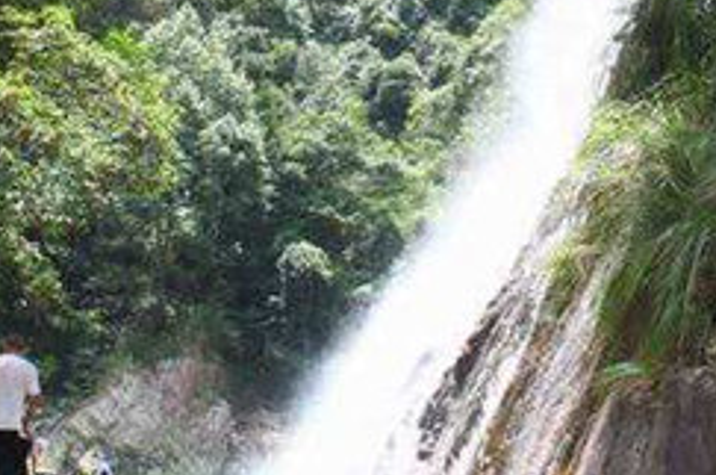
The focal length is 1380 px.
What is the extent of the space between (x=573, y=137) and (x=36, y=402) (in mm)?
10852

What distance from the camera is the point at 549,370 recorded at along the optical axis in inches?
496

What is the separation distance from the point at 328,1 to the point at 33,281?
46.1 m

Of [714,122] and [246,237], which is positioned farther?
[246,237]

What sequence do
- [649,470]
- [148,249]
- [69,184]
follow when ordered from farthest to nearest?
1. [148,249]
2. [69,184]
3. [649,470]

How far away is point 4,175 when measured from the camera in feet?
40.5

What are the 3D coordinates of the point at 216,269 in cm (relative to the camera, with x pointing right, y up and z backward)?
(-421, -94, -4213)

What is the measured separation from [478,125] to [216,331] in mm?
14536

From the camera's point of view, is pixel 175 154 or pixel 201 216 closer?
pixel 175 154

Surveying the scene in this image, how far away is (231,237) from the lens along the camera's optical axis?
4231cm

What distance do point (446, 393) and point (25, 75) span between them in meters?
5.98

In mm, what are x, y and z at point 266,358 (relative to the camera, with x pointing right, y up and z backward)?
(-2675, -3556, -41731)

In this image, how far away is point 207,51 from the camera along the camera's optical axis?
1720 inches

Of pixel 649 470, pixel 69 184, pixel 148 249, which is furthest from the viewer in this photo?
pixel 148 249

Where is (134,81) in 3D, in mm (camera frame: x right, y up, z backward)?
(-2130, 1500, -13360)

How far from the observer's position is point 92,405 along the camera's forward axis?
37752mm

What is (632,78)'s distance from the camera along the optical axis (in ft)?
49.0

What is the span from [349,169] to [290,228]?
3016 mm

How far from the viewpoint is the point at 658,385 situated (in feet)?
35.0

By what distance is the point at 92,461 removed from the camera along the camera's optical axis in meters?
15.6

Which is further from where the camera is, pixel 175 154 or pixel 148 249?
pixel 148 249

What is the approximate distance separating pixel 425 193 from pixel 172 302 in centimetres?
808

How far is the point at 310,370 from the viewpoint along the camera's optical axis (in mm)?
41358
